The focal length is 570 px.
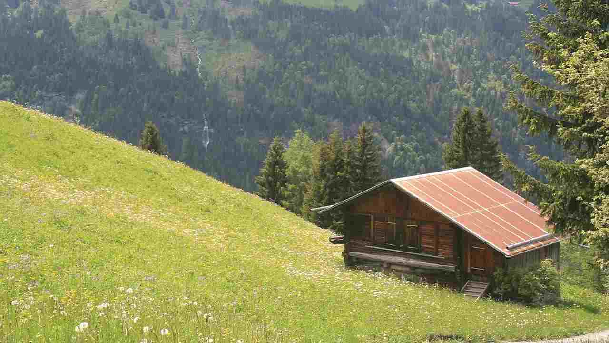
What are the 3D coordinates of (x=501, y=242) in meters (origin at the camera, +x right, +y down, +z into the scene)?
(12.64, 4.53, 36.69)

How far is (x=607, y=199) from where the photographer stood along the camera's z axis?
1838 cm

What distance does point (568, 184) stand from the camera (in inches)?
913

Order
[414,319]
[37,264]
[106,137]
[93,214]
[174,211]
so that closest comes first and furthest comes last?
[37,264]
[414,319]
[93,214]
[174,211]
[106,137]

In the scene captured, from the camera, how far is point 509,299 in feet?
121

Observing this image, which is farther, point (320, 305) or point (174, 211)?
point (174, 211)

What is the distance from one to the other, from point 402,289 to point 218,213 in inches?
676

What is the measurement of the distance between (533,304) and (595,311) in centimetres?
569

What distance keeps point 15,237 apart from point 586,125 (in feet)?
81.0

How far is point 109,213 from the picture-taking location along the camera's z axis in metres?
36.8

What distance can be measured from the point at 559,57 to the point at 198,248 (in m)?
22.1

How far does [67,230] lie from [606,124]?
24.9 m

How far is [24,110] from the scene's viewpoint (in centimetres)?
4859

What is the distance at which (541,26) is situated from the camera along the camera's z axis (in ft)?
87.4

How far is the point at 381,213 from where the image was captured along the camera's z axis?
41.5 meters

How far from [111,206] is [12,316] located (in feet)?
97.2

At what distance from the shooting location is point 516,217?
42125 mm

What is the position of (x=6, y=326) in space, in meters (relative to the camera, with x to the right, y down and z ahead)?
(-4.93, 2.57, 9.48)

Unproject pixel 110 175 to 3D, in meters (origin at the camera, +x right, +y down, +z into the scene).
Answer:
(-15.06, 0.31, 44.38)

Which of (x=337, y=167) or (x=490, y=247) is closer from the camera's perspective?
(x=490, y=247)

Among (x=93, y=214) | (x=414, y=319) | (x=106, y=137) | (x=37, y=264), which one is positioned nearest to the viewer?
(x=37, y=264)

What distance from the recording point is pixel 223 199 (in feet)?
162

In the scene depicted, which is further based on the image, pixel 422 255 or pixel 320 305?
pixel 422 255
